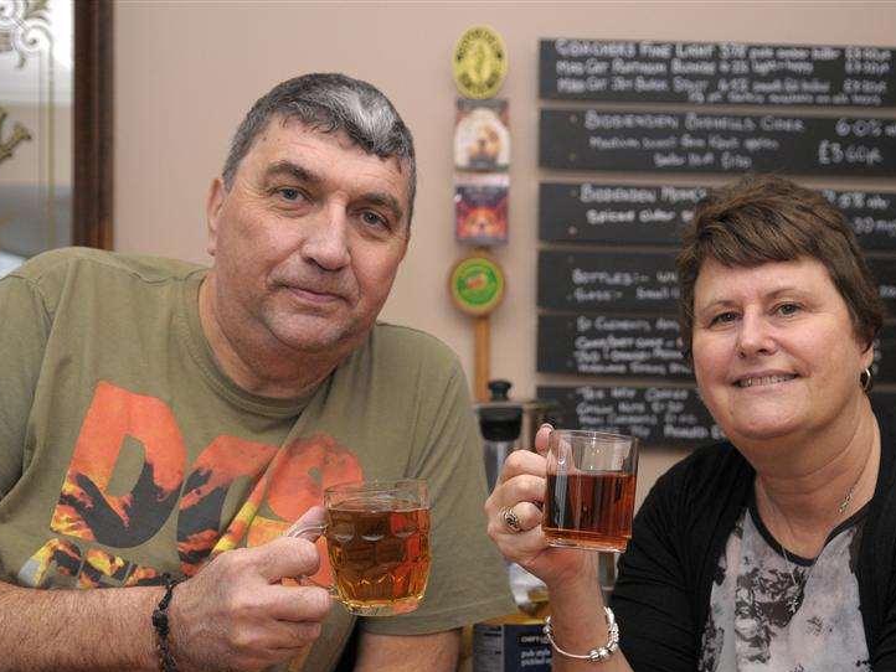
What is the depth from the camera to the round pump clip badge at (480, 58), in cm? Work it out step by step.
Edges: (480, 26), (480, 99)
True size across the view ≈ 19.6 cm
Size in the image = 99 − 26 = 73 px
Focal length ≈ 1070 px
Distance from the camera = focal length × true size ÷ size in the image = 1070 × 19.6 ÷ 73 = 287.3 cm
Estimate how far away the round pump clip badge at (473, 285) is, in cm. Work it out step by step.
Edges: (476, 254), (476, 317)
True size across the view ≈ 17.0 cm
Size in the image = 317 − 254 = 63 px
Distance from the camera = focal length × true size ÷ size in the image = 1070 × 17.0 ÷ 63 = 288.7 cm
